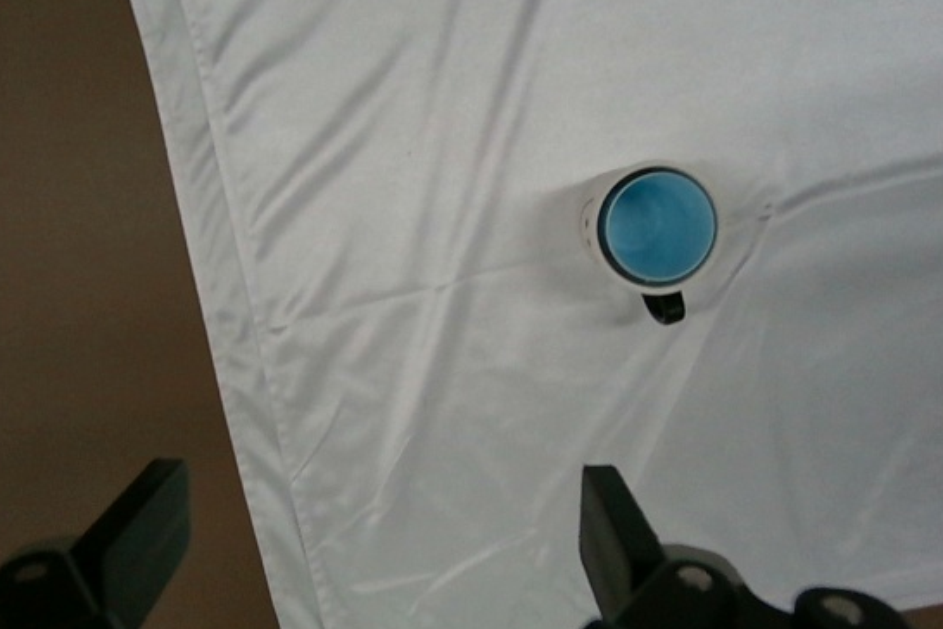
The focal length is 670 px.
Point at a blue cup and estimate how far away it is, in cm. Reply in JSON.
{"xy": [658, 223], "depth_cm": 49.4}
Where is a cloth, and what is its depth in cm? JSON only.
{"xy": [441, 82], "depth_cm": 55.3}
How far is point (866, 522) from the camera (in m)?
0.57
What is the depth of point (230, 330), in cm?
57.9
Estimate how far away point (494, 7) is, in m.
0.55
